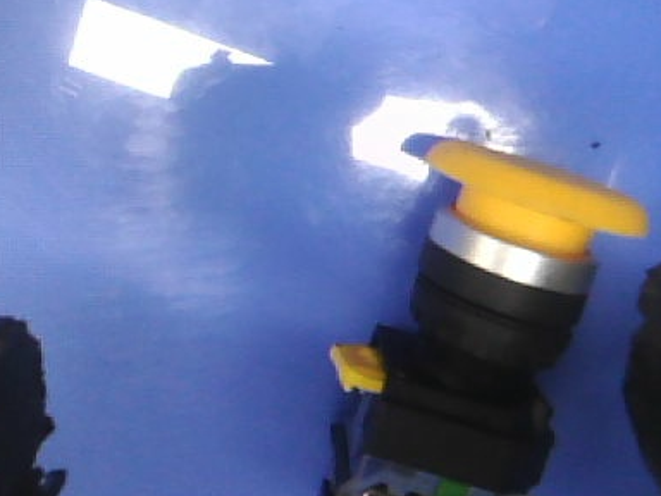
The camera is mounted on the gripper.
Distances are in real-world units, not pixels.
direct distance point (x=143, y=331)–point (x=135, y=266)	0.013 metres
point (x=172, y=128) z distance from camera	0.168 metres
distance camera to point (x=143, y=331)	0.175 metres
